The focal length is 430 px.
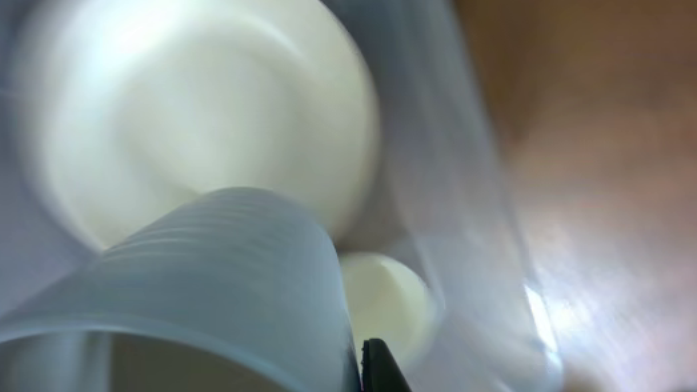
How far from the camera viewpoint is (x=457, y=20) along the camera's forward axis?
1.223 feet

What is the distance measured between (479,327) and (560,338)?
0.087m

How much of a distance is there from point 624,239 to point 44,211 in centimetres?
50.2

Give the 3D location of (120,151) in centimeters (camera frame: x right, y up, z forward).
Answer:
(-15.8, 3.1, 30.4)

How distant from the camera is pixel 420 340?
1.230 feet

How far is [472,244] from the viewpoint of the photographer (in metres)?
0.383

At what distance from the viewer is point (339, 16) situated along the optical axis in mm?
355

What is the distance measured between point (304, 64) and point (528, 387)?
0.352 m

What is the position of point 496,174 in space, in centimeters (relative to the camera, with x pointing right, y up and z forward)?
(13.3, 2.0, 38.5)

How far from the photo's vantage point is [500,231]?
38.8 centimetres

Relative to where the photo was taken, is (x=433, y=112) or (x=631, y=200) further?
(x=631, y=200)

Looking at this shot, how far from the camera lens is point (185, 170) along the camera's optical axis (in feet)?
1.061

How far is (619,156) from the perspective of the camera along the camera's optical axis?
0.408 meters

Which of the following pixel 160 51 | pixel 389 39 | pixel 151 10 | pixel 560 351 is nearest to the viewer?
pixel 151 10

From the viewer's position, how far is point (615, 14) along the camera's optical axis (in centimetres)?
40.1

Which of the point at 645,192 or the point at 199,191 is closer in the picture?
the point at 199,191

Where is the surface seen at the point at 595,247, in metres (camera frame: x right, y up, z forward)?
(0.238, -0.049, 0.407)

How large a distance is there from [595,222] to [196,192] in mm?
359

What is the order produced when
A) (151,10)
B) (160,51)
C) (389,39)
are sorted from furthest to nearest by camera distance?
(389,39) > (160,51) > (151,10)

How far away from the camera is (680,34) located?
1.364 ft

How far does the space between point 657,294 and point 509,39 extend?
0.295 metres

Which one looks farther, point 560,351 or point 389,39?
point 560,351

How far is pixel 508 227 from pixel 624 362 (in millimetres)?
193
